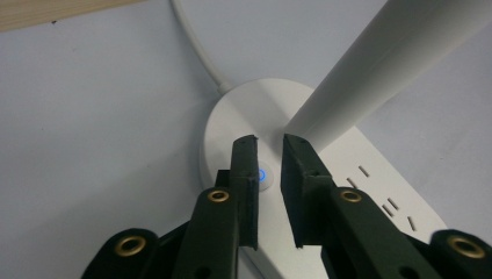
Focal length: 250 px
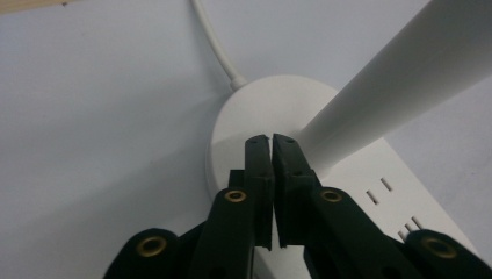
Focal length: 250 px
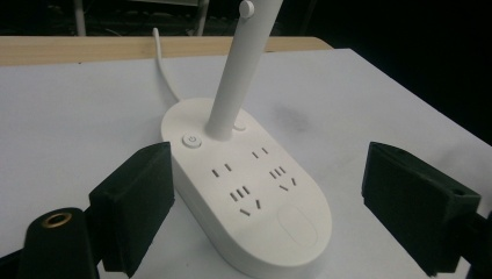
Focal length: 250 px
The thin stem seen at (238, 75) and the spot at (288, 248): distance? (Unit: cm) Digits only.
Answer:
12.4
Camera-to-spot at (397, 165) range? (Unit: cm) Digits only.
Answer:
8.0
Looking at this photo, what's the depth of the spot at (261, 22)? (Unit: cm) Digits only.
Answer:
15.3
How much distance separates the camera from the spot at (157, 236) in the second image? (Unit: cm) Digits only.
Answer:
5.7
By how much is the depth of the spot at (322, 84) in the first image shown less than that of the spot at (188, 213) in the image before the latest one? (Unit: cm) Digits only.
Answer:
3.9
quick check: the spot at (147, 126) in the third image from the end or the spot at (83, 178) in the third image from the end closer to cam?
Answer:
spot at (83, 178) in the third image from the end
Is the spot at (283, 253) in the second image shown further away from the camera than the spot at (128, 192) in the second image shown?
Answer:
no
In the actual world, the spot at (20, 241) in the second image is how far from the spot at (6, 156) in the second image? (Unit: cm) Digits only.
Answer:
4.4
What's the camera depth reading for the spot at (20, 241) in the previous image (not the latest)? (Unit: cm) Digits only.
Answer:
11.5
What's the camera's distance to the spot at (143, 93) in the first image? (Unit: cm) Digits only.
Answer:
17.0
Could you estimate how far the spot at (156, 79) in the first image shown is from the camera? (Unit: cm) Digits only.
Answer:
17.7
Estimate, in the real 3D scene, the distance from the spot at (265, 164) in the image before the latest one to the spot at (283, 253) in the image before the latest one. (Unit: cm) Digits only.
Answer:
3.9
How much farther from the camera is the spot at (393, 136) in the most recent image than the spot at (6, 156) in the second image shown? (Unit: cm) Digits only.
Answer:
26.4
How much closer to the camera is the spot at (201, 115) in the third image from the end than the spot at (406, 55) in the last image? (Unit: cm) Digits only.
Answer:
83.6
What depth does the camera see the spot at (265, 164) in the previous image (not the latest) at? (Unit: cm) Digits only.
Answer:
8.1
